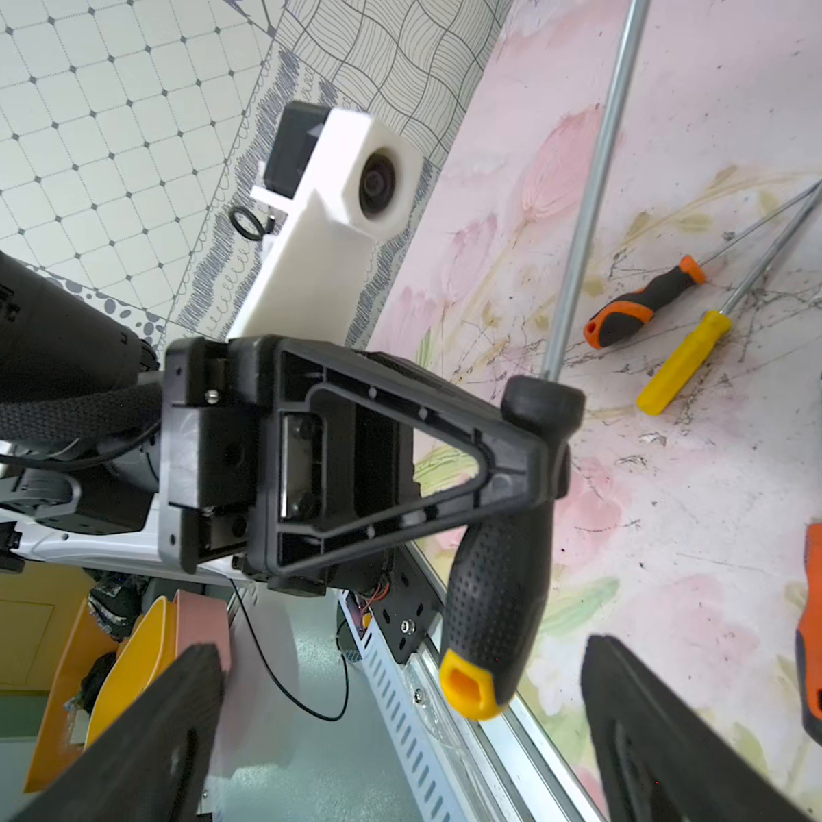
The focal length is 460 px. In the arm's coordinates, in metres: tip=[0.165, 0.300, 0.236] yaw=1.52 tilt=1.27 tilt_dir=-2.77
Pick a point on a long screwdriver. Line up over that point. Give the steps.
Long screwdriver: at (500, 570)
Going straight down, the gripper lands at: (799, 709)
Gap right in the image ≈ 0.006 m (as if seen from straight overhead; perspective puts the point's pixel left of the landing spot)
Gap up in the image ≈ 0.021 m
Image right, in the arm's axes = (cos(yaw), sin(yaw)) = (cos(1.52), sin(1.52)) = (0.051, 0.999)
Image up, in the arm's axes = (-sin(yaw), cos(yaw)) = (-0.999, 0.051)
Move = gap right · image right + gap up · image up = 0.006 · (0.051, 0.999) + 0.021 · (-0.999, 0.051) = (-0.021, 0.007) m
Target = tip + move = (0.165, 0.300) + (-0.021, 0.007) = (0.144, 0.307) m
Distance to move = √((-0.021)² + 0.007²) = 0.022 m
Lined up before the move (within 0.02 m)? 0.022 ≥ 0.02, so no
